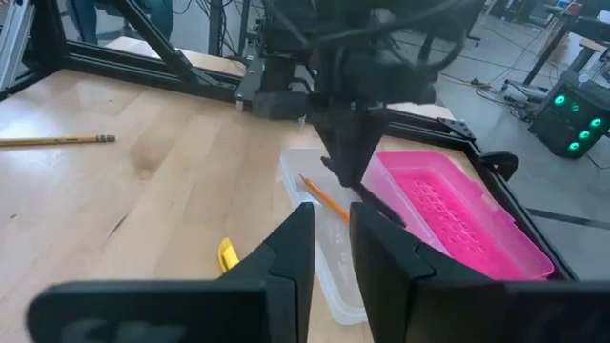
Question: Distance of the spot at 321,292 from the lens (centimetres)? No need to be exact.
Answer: Approx. 29cm.

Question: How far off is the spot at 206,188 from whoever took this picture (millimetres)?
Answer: Approx. 359mm.

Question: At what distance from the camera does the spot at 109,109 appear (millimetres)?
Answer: Approx. 438mm.

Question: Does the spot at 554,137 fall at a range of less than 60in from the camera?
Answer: Nope.

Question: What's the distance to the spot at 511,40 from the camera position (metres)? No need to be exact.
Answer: Approx. 4.34m.

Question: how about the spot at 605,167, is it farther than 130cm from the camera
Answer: Yep.

